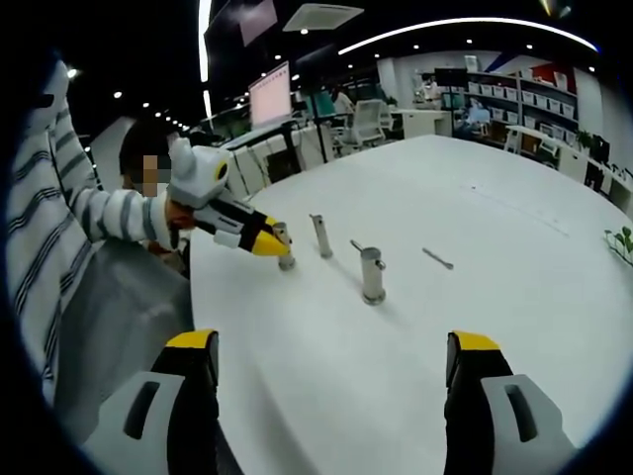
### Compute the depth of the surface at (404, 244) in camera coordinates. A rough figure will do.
29 cm

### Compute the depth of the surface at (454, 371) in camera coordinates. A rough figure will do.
7 cm

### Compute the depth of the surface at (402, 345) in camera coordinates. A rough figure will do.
17 cm

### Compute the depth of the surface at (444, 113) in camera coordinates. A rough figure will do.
271 cm

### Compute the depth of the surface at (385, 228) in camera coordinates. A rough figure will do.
33 cm

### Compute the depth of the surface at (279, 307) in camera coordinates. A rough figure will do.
24 cm

